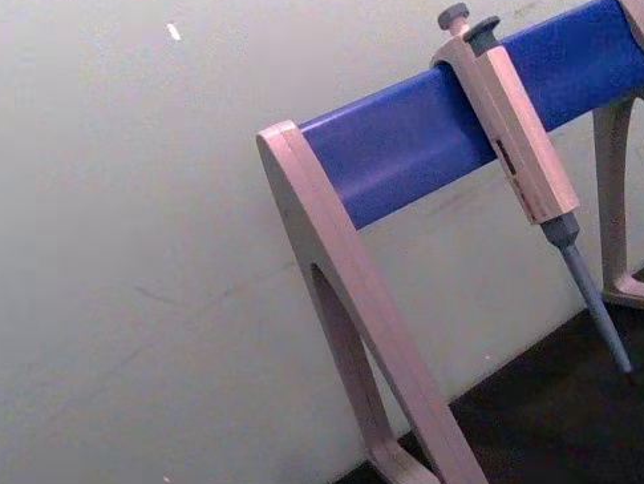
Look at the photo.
The camera is separated from pixel 489,459 by 276 millimeters.
The distance from the camera to pixel 154,99 comes out to 343 millimeters.
Measured in 3D, the distance from pixel 167,174 to pixel 489,459 is 265 millimeters.
The actual distance between pixel 335,40 and pixel 186,233 is close to 171 millimeters.
